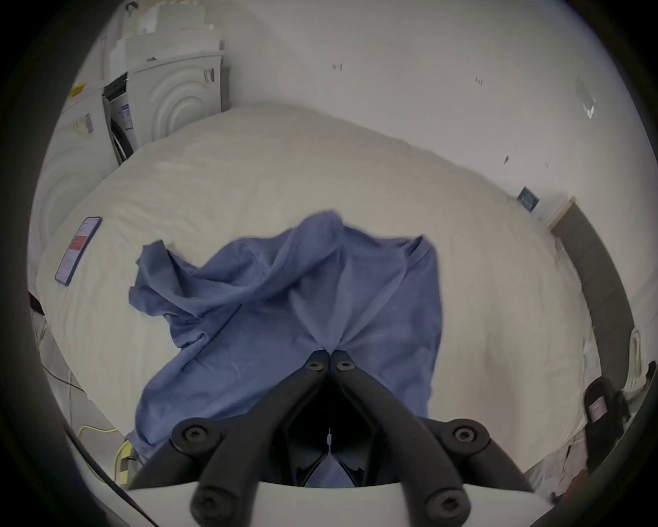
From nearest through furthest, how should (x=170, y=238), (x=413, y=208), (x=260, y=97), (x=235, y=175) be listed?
(x=170, y=238)
(x=235, y=175)
(x=413, y=208)
(x=260, y=97)

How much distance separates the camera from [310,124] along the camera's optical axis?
2.012 feet

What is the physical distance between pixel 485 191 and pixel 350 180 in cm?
68.6

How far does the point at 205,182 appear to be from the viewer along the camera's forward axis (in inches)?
12.42

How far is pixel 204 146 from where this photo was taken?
39.8cm

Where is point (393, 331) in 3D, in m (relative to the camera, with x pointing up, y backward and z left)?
(-0.082, -0.222, -0.077)

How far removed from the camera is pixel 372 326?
8.72 inches

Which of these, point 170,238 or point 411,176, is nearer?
point 170,238

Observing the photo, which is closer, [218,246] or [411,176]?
[218,246]

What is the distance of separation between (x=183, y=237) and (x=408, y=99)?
40.39 inches

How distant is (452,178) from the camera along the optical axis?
0.600 m

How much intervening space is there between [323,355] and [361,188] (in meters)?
0.358

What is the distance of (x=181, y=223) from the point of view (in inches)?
10.01

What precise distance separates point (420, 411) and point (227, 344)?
0.228 metres

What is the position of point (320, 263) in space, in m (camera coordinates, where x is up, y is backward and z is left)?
(0.000, -0.254, 0.011)

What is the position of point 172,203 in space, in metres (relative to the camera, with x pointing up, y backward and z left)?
(0.109, -0.274, 0.281)

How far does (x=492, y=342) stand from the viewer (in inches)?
9.45

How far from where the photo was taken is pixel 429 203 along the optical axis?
0.421 metres

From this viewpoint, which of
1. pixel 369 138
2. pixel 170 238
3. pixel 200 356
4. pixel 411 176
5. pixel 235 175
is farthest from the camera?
pixel 369 138

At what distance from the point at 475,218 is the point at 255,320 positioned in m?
0.578

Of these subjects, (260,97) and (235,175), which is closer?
(235,175)

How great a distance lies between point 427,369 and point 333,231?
0.216 meters

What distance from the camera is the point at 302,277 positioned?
23.8cm
